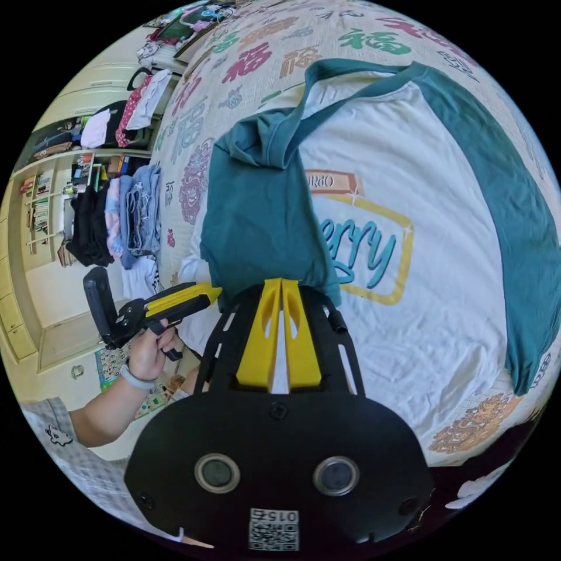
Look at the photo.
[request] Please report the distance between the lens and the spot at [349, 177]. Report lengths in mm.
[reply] around 127 millimeters
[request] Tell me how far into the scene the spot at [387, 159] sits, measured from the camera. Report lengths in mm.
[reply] around 105 millimeters
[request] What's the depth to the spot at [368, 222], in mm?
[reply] around 129 millimeters
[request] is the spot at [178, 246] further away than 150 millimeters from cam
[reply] yep
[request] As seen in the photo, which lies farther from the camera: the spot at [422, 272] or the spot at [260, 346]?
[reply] the spot at [422, 272]
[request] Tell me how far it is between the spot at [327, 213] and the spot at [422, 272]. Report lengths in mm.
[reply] around 105 millimeters
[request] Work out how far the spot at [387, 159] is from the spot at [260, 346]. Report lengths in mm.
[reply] around 179 millimeters
